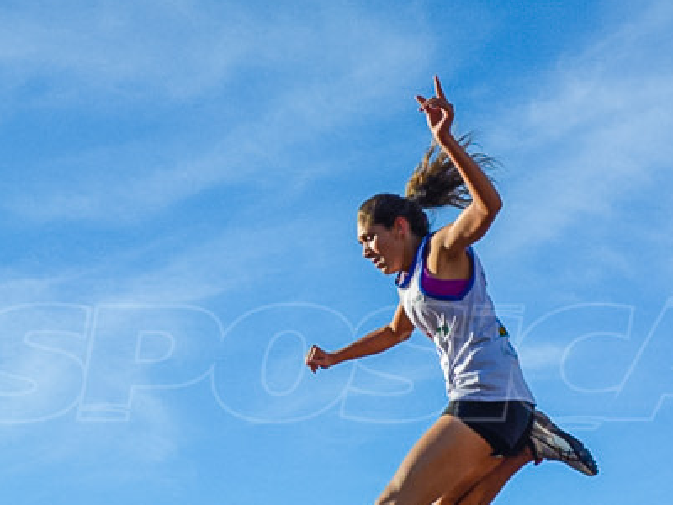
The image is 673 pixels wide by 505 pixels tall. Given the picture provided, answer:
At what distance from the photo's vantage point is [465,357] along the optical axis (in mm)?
3769

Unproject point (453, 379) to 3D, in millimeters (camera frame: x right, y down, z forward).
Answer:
(367, 407, 3781)

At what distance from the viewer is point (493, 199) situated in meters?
3.53

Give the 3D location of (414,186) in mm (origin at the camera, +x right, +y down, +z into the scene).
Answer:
(271, -229, 4281)

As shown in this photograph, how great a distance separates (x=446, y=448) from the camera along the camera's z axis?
3.53 m

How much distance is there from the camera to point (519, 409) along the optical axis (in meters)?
3.71

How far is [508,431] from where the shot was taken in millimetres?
3656

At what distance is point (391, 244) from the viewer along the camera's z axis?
3.99m

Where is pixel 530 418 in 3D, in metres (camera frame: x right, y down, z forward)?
(0.61, 0.53, 3.76)

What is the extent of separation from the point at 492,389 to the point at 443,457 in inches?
11.9

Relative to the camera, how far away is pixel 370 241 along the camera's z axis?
4.00m

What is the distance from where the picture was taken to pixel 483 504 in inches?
150

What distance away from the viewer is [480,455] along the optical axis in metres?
3.59
